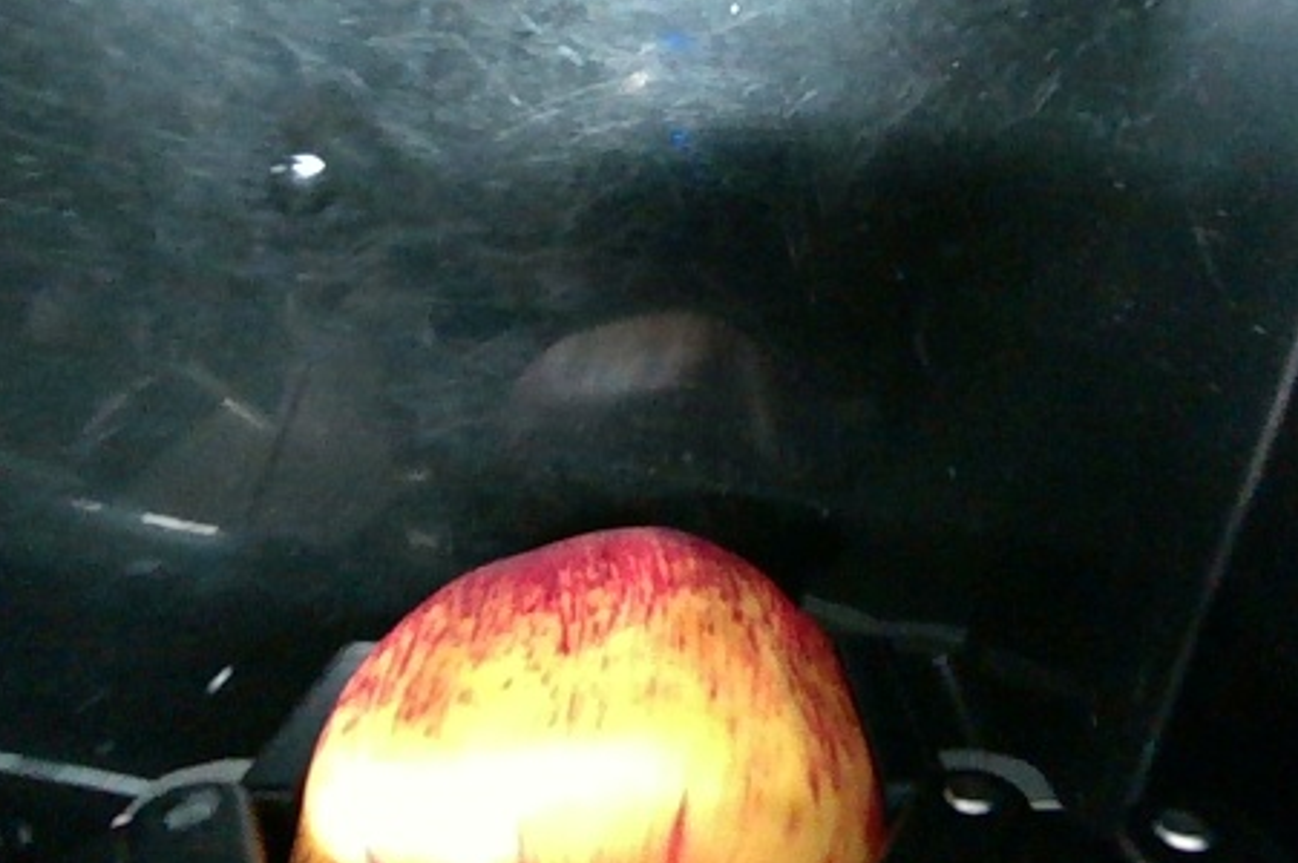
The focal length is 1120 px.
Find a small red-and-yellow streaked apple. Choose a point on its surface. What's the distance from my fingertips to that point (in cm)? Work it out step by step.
Where the fingertips would meet: pixel (618, 690), depth ≈ 16.4 cm
Small red-and-yellow streaked apple: pixel (588, 743), depth ≈ 10.5 cm
Forward = object depth − fingertip depth = 10.5 − 16.4 = -5.9 cm
Right of the fingertips ≈ 0.1 cm
Down from the fingertips ≈ -1.7 cm
Total distance = √(forward² + right² + down²) = √((-5.9)² + 0.1² + (-1.7)²) = 6.1 cm
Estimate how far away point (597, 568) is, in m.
0.13
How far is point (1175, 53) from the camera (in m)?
0.16
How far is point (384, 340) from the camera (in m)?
0.17
